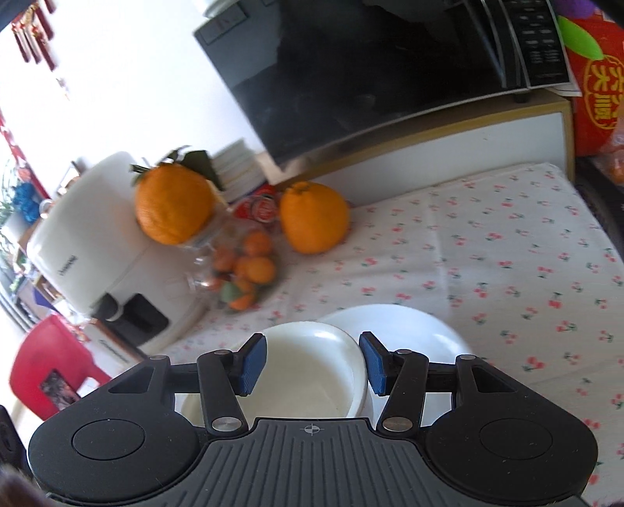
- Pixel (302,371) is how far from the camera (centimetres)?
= 16.4
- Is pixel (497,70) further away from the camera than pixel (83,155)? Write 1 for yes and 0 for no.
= 0
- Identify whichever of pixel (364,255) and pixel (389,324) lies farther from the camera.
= pixel (364,255)
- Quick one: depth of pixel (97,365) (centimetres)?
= 50.4
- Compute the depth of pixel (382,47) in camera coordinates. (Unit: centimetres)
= 26.6
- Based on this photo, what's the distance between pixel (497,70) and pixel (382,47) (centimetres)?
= 14.8
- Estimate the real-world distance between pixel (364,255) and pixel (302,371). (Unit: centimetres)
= 22.8
